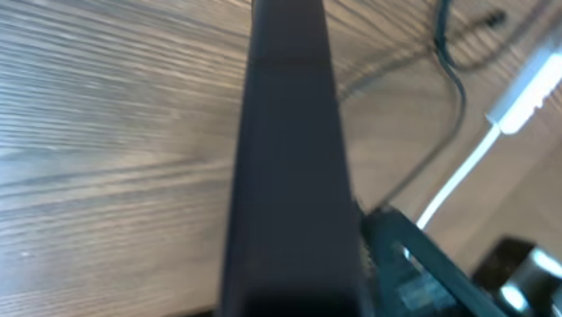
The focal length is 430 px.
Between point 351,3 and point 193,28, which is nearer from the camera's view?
point 193,28

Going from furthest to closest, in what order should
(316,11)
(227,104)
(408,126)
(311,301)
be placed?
(408,126)
(227,104)
(316,11)
(311,301)

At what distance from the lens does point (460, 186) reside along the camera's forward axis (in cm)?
64.6

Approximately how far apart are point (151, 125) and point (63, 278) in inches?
5.33

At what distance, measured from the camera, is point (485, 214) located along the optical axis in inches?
33.57

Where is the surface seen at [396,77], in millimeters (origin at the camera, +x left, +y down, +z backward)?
(-98, -69, -359)

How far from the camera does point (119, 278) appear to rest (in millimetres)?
334

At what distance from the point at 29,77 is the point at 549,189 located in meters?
0.90

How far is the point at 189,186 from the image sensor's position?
12.10 inches

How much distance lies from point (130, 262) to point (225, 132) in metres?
0.13

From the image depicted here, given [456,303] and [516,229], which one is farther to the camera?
[516,229]

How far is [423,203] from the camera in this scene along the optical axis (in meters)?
0.60

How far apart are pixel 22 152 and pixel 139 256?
13.6cm

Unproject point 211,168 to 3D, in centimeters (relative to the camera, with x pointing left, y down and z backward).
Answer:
(5.0, 0.7, -30.7)

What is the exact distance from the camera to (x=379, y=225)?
196 millimetres

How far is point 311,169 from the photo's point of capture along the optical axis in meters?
0.06

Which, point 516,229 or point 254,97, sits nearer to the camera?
point 254,97

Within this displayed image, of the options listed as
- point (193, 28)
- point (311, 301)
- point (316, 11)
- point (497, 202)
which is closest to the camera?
point (311, 301)

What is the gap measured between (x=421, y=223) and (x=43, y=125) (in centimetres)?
54.6

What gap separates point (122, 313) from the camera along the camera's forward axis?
36.8 centimetres

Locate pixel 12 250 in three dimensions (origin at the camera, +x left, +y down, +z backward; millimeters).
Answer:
(162, 56, -259)

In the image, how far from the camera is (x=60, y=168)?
23.8 centimetres
